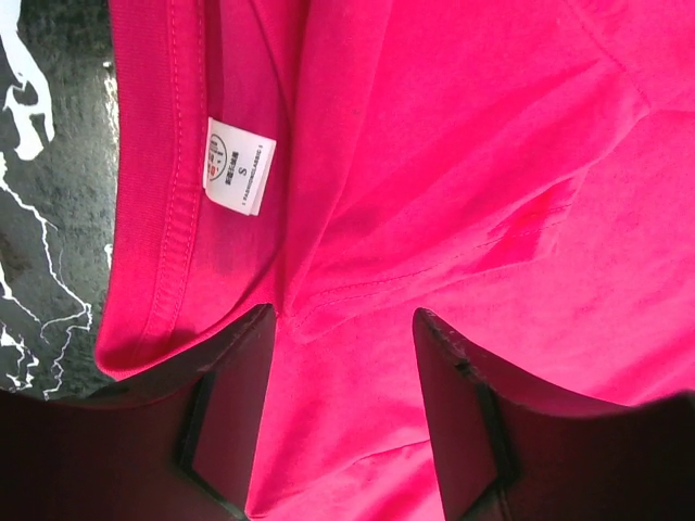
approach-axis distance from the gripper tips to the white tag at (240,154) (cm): 3.2
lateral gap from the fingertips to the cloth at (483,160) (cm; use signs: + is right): 5.6
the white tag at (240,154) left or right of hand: left
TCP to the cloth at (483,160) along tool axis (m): 0.060
